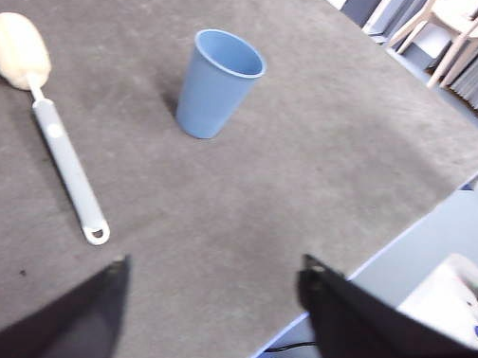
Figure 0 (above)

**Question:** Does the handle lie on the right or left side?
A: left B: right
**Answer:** A

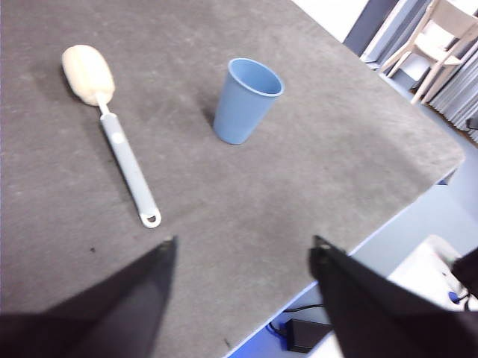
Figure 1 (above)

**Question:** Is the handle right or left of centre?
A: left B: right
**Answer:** A

